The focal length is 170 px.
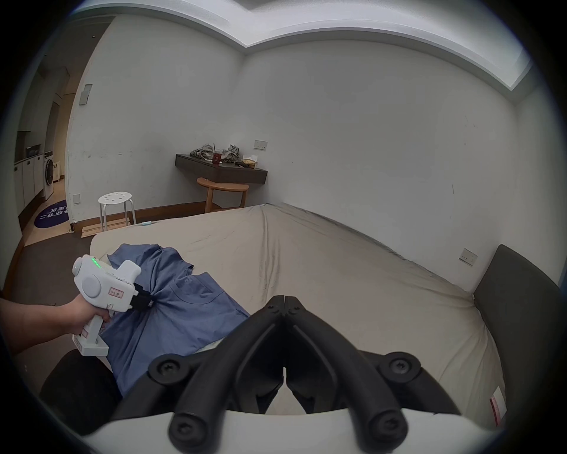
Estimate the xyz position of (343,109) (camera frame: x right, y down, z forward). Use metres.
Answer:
(0.507, -0.985, 1.127)

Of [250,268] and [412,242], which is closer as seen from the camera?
[250,268]

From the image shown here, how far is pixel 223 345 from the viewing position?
58 millimetres

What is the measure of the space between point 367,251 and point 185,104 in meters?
2.308

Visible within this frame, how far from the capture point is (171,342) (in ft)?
0.864

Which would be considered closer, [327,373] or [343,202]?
[327,373]

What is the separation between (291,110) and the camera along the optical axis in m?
1.382

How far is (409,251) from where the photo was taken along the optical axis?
1.074 m

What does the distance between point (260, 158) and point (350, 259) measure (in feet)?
4.479

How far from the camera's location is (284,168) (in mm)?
1555

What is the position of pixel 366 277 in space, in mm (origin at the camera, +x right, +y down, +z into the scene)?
(396, 239, 718)

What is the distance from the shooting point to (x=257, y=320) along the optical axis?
0.079 meters

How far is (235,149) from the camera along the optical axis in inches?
66.57

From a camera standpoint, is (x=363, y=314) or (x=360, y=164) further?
(x=360, y=164)

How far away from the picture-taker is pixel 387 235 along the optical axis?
3.804ft

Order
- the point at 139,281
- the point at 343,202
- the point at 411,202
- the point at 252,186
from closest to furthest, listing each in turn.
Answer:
1. the point at 139,281
2. the point at 411,202
3. the point at 343,202
4. the point at 252,186

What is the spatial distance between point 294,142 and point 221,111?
120.2 cm

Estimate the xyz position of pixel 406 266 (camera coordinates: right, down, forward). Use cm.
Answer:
(85.4, 27.1, 94.4)

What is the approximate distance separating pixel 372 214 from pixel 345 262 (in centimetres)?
61.5

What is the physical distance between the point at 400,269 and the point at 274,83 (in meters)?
2.088

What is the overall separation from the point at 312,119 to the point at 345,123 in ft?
1.010

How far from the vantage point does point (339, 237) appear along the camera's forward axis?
1.113m

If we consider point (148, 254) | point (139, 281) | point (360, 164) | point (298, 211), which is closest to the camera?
point (139, 281)
